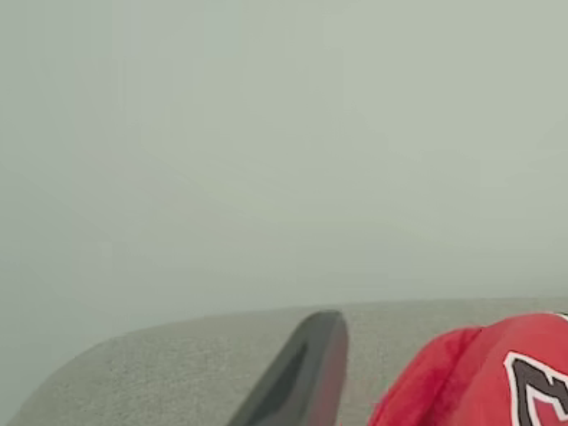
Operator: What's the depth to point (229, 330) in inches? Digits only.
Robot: 14.9
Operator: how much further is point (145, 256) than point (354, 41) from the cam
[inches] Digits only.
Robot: 2.9
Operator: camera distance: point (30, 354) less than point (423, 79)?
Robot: No.
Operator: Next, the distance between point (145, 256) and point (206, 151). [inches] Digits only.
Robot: 3.7
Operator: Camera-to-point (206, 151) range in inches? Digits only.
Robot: 19.7
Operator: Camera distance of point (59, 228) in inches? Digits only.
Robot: 20.6
